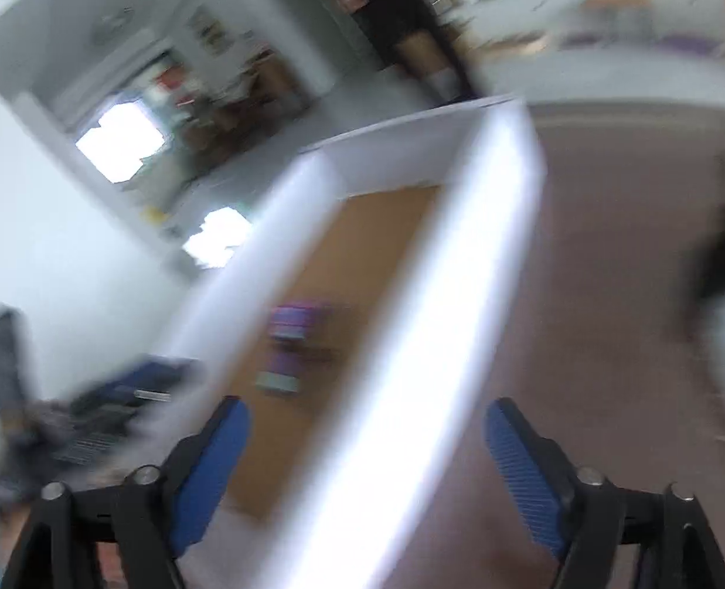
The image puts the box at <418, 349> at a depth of 8.3 in.
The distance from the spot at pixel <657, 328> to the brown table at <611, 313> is 1.5 in.
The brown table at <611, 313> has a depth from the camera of 8.6 in.
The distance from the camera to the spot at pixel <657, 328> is 7.5 in.
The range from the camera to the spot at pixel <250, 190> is 108.4 in.
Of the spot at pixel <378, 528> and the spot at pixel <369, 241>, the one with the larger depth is the spot at pixel <369, 241>.
